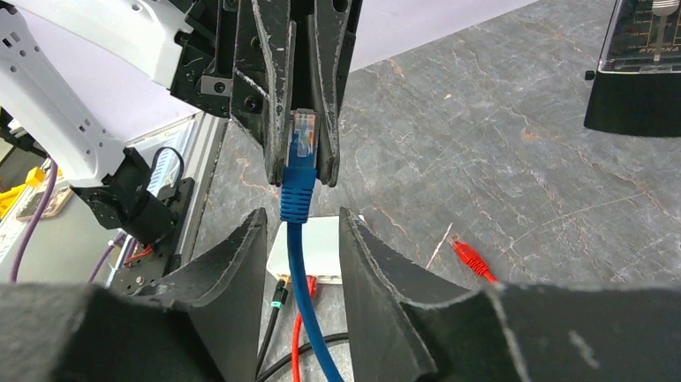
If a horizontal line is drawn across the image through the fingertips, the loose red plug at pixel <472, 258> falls below it.
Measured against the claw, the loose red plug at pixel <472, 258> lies right.
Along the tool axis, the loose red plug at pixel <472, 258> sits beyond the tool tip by 0.075 m.
